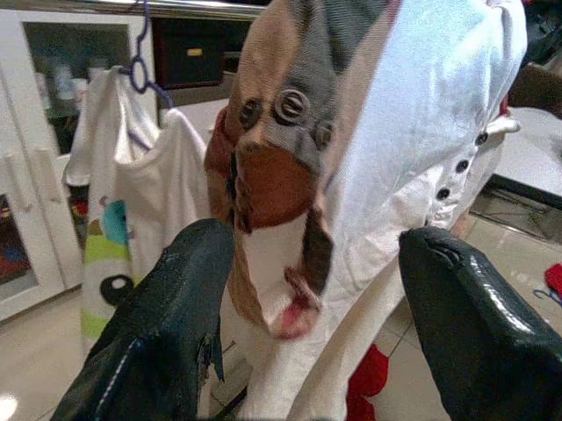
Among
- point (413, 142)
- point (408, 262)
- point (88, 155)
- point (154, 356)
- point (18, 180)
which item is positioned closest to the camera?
point (154, 356)

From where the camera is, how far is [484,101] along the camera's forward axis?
0.297 metres

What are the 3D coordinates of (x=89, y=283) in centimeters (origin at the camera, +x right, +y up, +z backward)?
(-30.7, -11.6, -57.0)

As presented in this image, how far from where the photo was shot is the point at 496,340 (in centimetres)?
6.1

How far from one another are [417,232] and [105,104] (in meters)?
0.450

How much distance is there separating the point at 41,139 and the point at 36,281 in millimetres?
418

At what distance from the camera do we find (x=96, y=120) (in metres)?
0.446

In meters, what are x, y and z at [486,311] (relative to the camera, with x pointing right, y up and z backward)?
(0.037, -0.018, -0.065)

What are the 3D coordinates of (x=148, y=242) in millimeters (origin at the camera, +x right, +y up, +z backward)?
(-202, -47, -546)

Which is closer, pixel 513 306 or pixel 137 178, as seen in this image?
pixel 513 306

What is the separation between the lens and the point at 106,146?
464mm

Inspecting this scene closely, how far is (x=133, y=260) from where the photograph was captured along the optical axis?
561 millimetres

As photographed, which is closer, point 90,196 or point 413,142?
point 413,142

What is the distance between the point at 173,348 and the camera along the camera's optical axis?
61 mm

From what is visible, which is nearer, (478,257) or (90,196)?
(478,257)

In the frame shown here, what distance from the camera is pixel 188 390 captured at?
0.068 meters

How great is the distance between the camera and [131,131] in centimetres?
45.4

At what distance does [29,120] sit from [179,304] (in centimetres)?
95.3

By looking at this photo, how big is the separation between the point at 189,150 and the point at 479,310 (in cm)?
42.5

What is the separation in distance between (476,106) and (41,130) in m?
0.910

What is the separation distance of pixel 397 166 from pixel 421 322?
8.79 inches

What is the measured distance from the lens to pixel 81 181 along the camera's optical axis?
499 millimetres

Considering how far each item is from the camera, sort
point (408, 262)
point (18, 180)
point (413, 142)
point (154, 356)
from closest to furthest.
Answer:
1. point (154, 356)
2. point (408, 262)
3. point (413, 142)
4. point (18, 180)
